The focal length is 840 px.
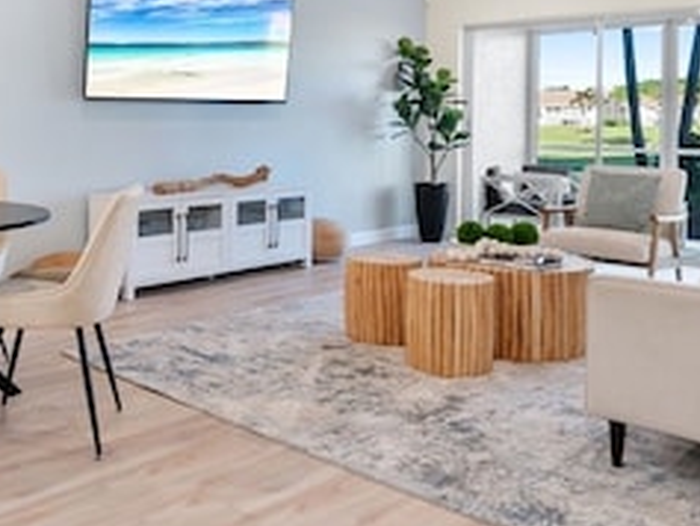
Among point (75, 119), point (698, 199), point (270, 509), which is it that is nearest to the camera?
point (270, 509)

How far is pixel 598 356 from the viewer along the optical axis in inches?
117

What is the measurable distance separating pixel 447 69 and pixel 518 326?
4285 millimetres

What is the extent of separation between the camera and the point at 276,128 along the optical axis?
21.6 ft

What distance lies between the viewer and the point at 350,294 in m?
4.43

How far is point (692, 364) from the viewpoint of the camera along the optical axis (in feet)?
9.16

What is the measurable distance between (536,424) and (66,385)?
6.05 ft

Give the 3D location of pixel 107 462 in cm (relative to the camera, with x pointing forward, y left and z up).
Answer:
(279, 81, -64)

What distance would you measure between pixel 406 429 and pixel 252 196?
10.1 feet

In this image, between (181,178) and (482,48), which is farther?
(482,48)

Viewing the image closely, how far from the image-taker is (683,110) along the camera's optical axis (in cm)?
731

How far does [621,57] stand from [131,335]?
5.15 metres

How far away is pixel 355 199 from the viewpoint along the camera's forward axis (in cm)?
751

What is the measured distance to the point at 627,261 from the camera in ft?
19.0

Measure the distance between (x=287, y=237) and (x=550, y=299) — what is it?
103 inches

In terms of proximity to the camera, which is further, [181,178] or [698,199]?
[698,199]

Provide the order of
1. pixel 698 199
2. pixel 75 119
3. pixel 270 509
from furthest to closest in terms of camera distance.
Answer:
1. pixel 698 199
2. pixel 75 119
3. pixel 270 509

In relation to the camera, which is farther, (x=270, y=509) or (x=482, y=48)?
(x=482, y=48)

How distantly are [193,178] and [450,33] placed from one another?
3244 millimetres

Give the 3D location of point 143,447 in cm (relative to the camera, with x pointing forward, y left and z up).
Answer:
(293, 72, -62)

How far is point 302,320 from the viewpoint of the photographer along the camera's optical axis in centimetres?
480

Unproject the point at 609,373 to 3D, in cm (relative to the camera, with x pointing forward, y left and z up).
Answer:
(295, -80, -32)

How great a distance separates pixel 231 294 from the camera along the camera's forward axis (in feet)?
17.9
